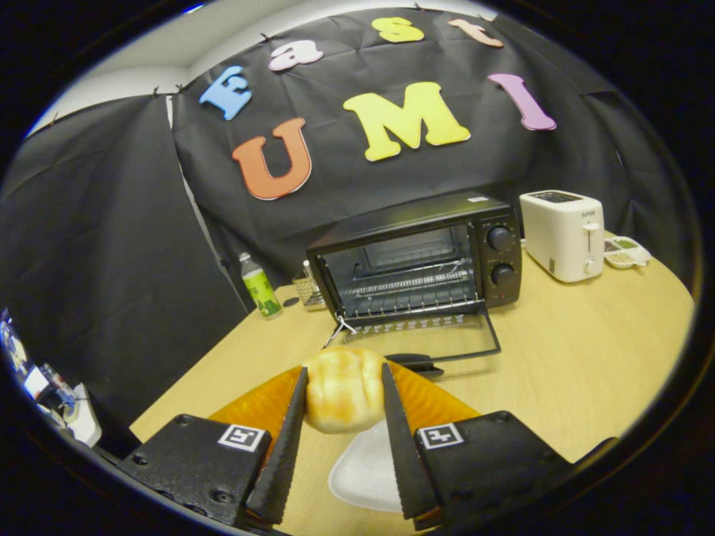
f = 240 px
### Where in the image can you see the green-labelled bottle?
(258, 286)

### Can you see a golden bread roll? True or false?
True

### What depth does the camera see the spot at pixel (160, 400) at? Reply in plain English.
Depth: 29.9cm.

### Where in the image do you see the black toaster oven, and how far from the camera (in centimeters)?
(421, 257), 58.4cm

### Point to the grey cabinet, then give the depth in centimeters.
This image doesn't seem to have a grey cabinet in it.

